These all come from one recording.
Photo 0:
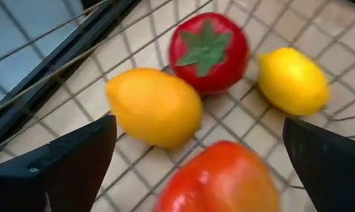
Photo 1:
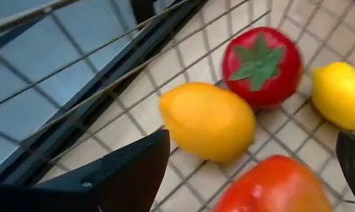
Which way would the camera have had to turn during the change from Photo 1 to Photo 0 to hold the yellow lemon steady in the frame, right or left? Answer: Left
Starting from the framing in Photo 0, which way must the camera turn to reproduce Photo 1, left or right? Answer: Left
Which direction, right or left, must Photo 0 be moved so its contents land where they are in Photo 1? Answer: Right
